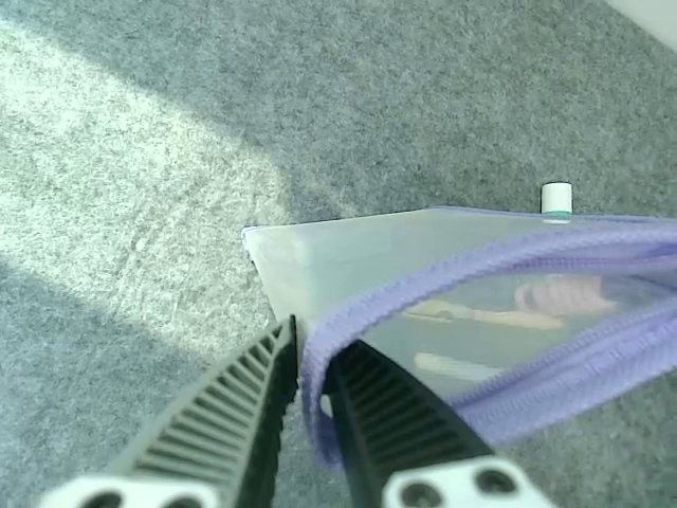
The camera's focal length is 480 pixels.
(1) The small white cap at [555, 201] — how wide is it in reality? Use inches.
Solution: About 0.8 in.
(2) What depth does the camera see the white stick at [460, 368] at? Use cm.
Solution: About 29.3 cm.
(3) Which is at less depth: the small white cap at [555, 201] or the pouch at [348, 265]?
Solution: The pouch.
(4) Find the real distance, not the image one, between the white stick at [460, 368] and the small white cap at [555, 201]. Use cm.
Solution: About 14.0 cm.
